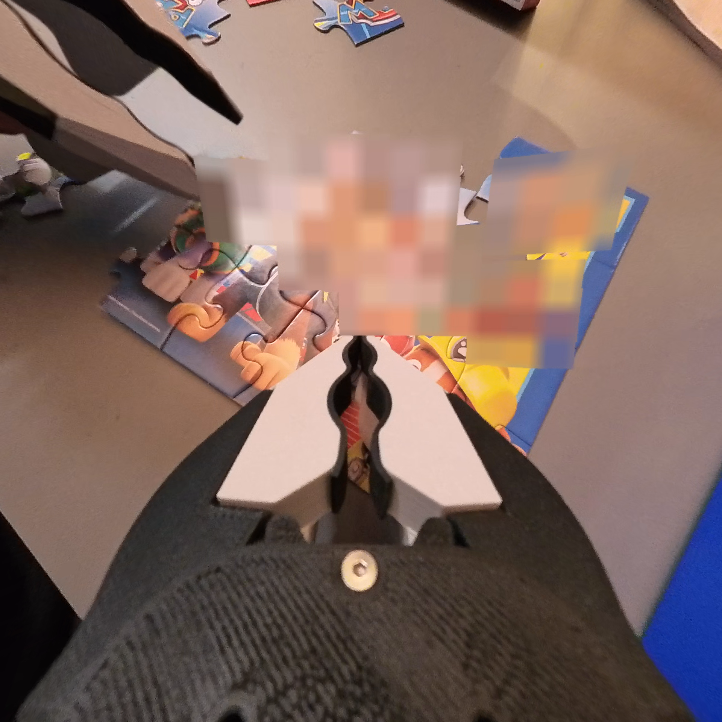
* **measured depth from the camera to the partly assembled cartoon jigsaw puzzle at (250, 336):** 157 mm
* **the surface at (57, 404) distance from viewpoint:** 146 mm
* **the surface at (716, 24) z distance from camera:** 218 mm
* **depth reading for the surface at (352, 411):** 147 mm
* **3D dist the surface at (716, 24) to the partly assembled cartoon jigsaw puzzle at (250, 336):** 394 mm
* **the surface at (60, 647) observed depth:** 175 mm
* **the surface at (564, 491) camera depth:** 139 mm
